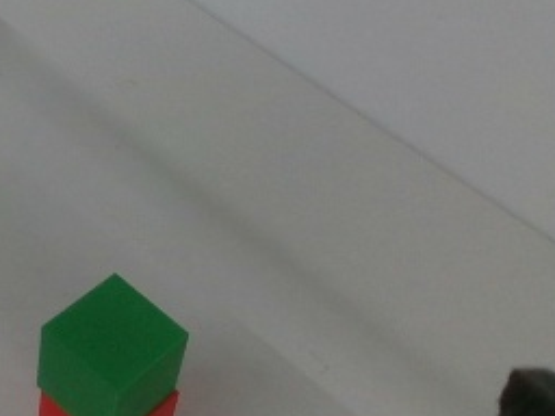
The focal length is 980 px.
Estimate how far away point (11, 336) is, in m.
0.569
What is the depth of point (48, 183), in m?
0.664
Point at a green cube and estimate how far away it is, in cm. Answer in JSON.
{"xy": [113, 345], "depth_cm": 44.4}
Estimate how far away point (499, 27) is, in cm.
64.3
